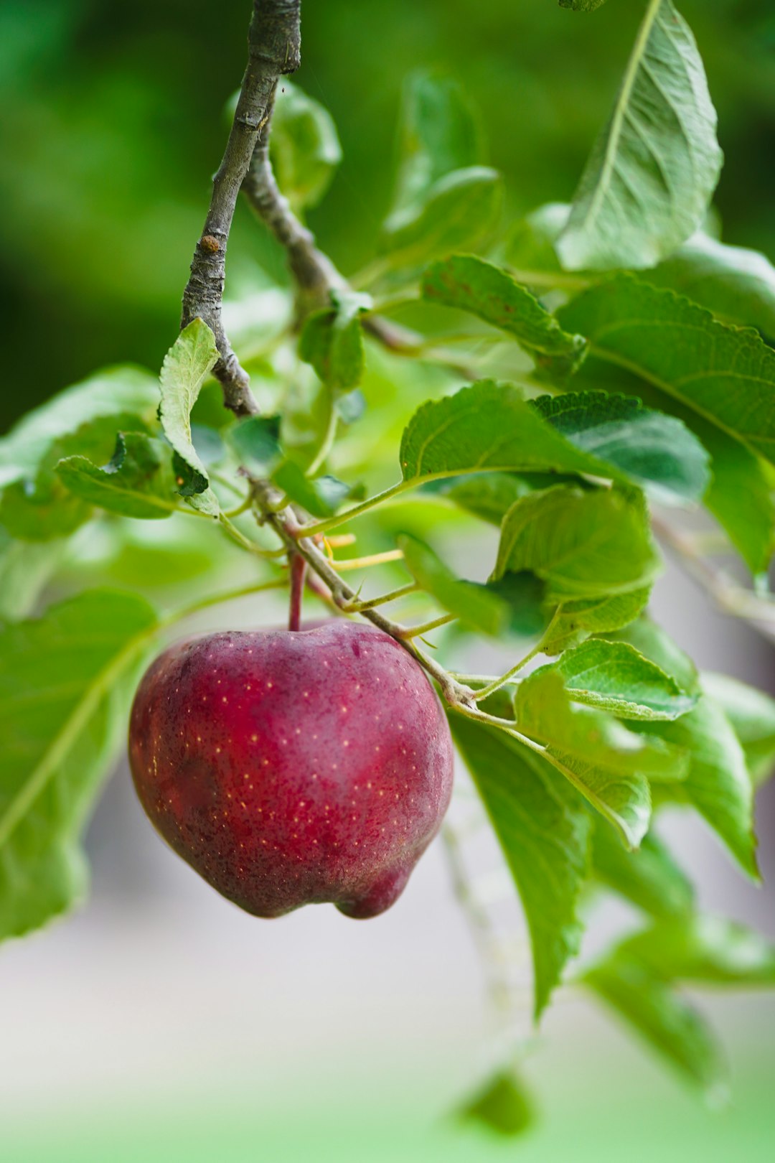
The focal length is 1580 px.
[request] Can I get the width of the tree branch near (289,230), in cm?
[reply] My estimate is 0.8 cm.
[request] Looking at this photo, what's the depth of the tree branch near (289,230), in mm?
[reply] Depth: 436 mm.
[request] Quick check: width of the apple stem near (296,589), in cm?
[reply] I'd estimate 0.3 cm.
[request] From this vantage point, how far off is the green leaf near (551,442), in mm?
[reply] 320 mm or so.
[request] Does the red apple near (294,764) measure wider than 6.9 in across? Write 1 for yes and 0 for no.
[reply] 0
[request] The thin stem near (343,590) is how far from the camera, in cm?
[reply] That's 35.8 cm.
